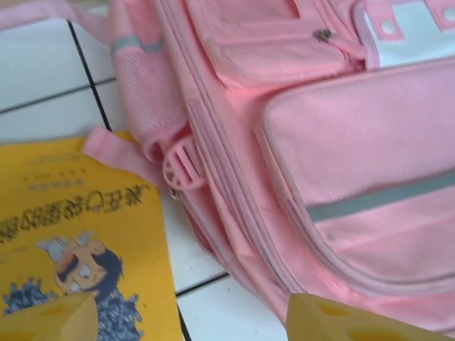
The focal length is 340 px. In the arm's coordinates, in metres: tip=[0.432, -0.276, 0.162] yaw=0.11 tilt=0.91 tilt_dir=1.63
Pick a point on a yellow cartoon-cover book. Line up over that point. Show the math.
Yellow cartoon-cover book: pixel (55, 222)
Going straight down, the gripper lands at: (176, 332)
Gap right in the image ≈ -0.087 m
Gap up in the image ≈ 0.071 m
Image right, in the arm's axes = (cos(yaw), sin(yaw)) = (cos(0.11), sin(0.11)) = (0.994, 0.110)
Image up, in the arm's axes = (-sin(yaw), cos(yaw)) = (-0.110, 0.994)
Move = gap right × image right + gap up × image up = -0.087 × (0.994, 0.110) + 0.071 × (-0.110, 0.994) = (-0.094, 0.061) m
New position = tip + move = (0.432, -0.276) + (-0.094, 0.061) = (0.338, -0.215) m
Length of the move = √((-0.094)² + 0.061²) = 0.112 m
Already lined up (within 0.02 m)? 0.112 ≥ 0.02, so no
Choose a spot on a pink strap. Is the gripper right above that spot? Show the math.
Pink strap: pixel (113, 151)
Going straight down, the gripper lands at: (176, 332)
Gap right in the image ≈ -0.051 m
Gap up in the image ≈ 0.129 m
Image right, in the arm's axes = (cos(yaw), sin(yaw)) = (cos(0.11), sin(0.11)) = (0.994, 0.110)
Image up, in the arm's axes = (-sin(yaw), cos(yaw)) = (-0.110, 0.994)
Move = gap right × image right + gap up × image up = -0.051 × (0.994, 0.110) + 0.129 × (-0.110, 0.994) = (-0.065, 0.123) m
New position = tip + move = (0.432, -0.276) + (-0.065, 0.123) = (0.367, -0.153) m
Length of the move = √((-0.065)² + 0.123²) = 0.139 m
Lined up (within 0.02 m)? 0.139 ≥ 0.02, so no
